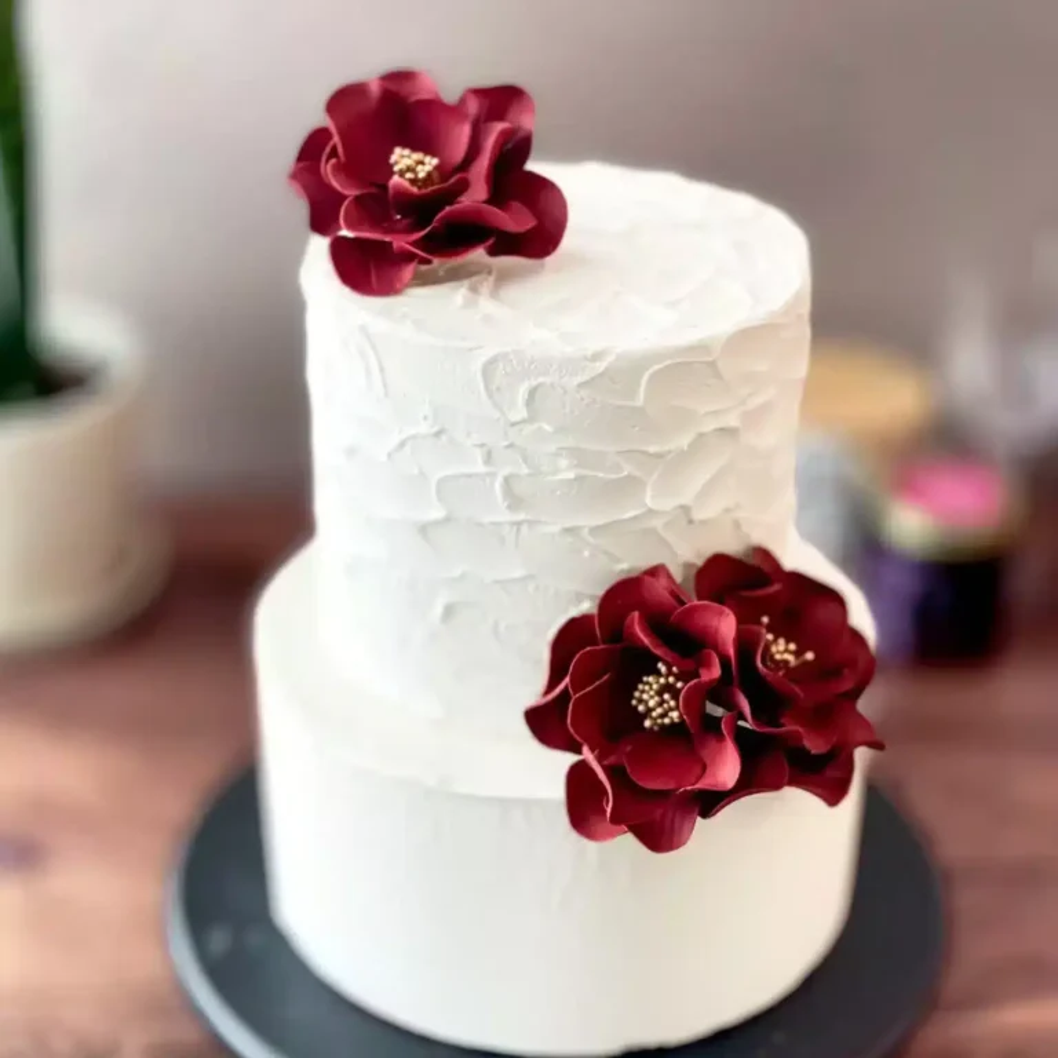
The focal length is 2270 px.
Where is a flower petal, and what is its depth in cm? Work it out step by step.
Position in the image: (317, 183)
Edges: (309, 134), (325, 234)
Size in pixels = sqrt((325 - 309)^2 + (234 - 134)^2) = 101 px
Physical size: about 3.2 cm
Depth = focal length * physical size / size in pixels = 2270 * 3.2 / 101 = 71.9 cm
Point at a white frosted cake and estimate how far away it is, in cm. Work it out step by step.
Position in the image: (469, 615)
Edges: (517, 1049), (579, 167)
Size in pixels = sqrt((579 - 517)^2 + (1049 - 167)^2) = 884 px
Physical size: about 28.1 cm
Depth = focal length * physical size / size in pixels = 2270 * 28.1 / 884 = 72.2 cm
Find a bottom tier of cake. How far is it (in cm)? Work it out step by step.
Position in the image: (511, 874)
Edges: (263, 791), (817, 960)
Size in pixels = sqrt((817 - 263)^2 + (960 - 791)^2) = 579 px
Physical size: about 18.9 cm
Depth = focal length * physical size / size in pixels = 2270 * 18.9 / 579 = 74.1 cm
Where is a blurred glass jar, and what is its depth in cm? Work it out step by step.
Position in the image: (944, 559)
Edges: (927, 661), (960, 458)
Size in pixels = sqrt((960 - 927)^2 + (661 - 458)^2) = 206 px
Physical size: about 8.8 cm
Depth = focal length * physical size / size in pixels = 2270 * 8.8 / 206 = 97.0 cm
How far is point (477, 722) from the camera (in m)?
0.734
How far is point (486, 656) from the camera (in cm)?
72.1
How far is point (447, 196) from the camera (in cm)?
69.7
